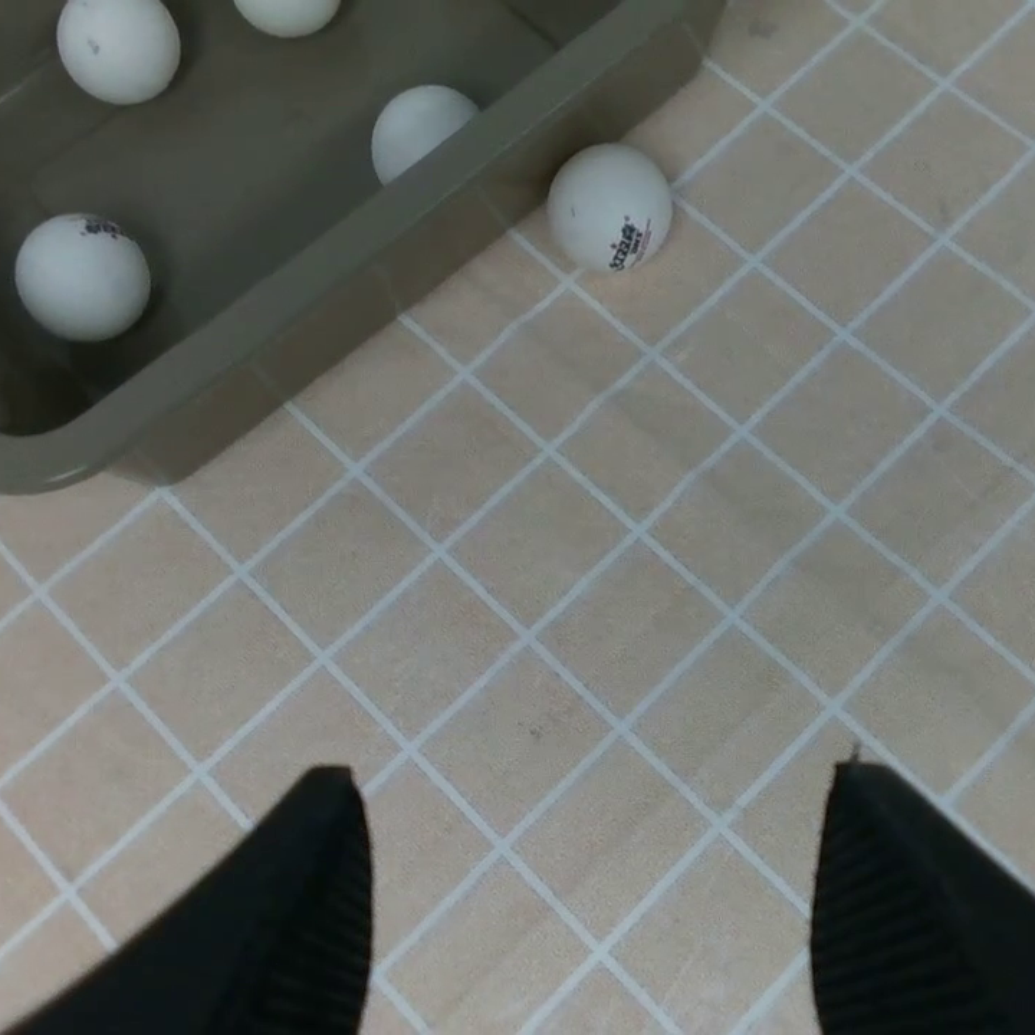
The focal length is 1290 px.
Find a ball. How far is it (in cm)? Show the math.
Pixel: (610, 191)
Edges: (571, 158), (649, 256)
Size in pixels = sqrt((649 - 571)^2 + (256 - 158)^2) = 125 px
True size ≈ 3.9 cm
Distance = focal length * true size / size in pixels = 1290 * 3.9 / 125 = 40.2 cm
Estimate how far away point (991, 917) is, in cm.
8.7
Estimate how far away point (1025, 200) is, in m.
0.43
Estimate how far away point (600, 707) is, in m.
0.38
